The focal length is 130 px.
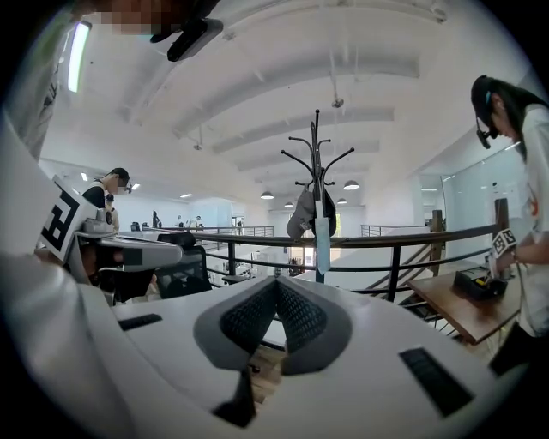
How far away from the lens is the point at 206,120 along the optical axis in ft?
8.442

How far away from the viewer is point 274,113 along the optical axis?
9.010 feet

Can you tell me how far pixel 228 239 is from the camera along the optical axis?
1230 mm

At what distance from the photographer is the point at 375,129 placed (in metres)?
2.736

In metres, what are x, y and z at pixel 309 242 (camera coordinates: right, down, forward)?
(0.232, 0.178, 0.890)

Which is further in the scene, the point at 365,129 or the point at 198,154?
the point at 198,154

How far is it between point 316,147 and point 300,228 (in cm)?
46.5

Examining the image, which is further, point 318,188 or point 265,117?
point 265,117

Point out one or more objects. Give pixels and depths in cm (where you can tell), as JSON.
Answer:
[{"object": "coat stand", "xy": [316, 163], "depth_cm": 66.3}, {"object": "umbrella", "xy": [323, 237], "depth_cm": 56.5}, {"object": "bench", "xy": [467, 313]}, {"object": "chair", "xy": [176, 269], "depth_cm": 90.6}, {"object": "railing", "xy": [395, 238], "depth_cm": 73.2}]

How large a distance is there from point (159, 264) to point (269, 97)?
3.396 metres

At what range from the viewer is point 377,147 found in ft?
11.430

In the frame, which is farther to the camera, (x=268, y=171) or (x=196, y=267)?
(x=268, y=171)

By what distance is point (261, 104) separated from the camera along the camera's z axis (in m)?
2.425

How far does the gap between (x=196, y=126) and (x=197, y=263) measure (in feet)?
11.705

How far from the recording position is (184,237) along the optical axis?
1084mm

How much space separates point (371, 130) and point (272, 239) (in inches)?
166.92

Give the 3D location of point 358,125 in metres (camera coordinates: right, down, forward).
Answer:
(2.269, -2.517, 2.770)

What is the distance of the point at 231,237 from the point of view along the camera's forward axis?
1.230 metres
